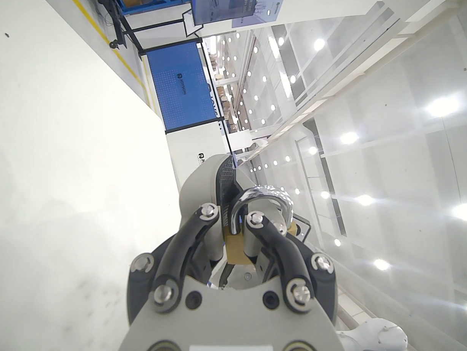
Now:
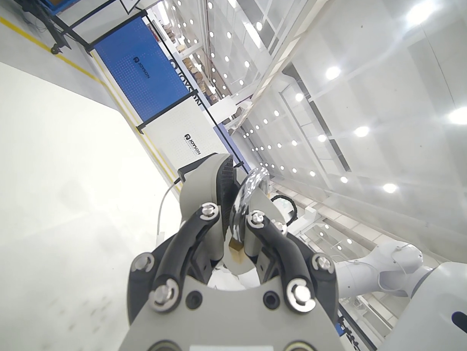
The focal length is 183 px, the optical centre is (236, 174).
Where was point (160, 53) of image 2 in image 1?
[201, 75]
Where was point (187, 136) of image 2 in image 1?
[201, 155]
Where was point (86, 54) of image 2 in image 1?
[137, 57]
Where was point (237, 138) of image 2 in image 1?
[244, 170]
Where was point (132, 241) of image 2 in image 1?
[145, 243]
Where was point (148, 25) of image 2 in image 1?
[199, 50]
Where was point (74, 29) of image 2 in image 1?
[135, 33]
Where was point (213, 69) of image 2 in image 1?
[241, 103]
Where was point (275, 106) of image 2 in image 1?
[288, 152]
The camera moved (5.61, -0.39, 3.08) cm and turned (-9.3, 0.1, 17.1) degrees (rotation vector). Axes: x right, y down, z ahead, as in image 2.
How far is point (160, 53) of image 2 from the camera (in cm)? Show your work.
Same point in image 1: (201, 75)
Lens distortion: small
Corrected for the turn = (201, 75) rotated by (9.3, -0.1, -17.1) degrees = (162, 50)
Shift in y = 50 − 53 = -3 px, too small to triangulate
Depth by eye ≈ 295.2 cm
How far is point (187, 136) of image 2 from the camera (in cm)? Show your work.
Same point in image 1: (201, 155)
Lens distortion: small
Corrected for the turn = (201, 155) rotated by (9.3, -0.1, -17.1) degrees = (191, 136)
Shift in x = 191 − 187 = 4 px, too small to triangulate
Depth by eye ≈ 322.6 cm
